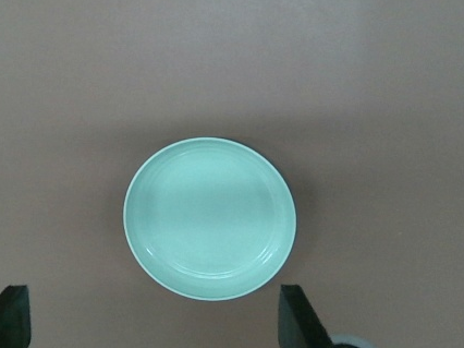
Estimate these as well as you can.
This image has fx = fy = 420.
the green plate width (real) = 19.6 centimetres.
estimated depth of the green plate = 50.2 centimetres.
